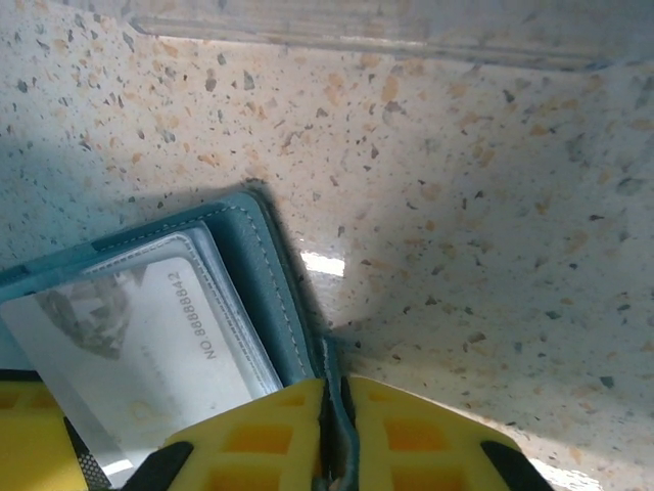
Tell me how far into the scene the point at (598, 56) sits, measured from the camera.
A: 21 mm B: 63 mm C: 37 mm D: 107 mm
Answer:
B: 63 mm
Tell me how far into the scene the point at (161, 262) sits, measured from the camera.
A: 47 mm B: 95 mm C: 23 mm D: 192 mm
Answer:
B: 95 mm
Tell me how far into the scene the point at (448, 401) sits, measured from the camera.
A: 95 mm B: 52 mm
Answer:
A: 95 mm
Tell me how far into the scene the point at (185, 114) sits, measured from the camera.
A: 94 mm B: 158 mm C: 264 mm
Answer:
A: 94 mm
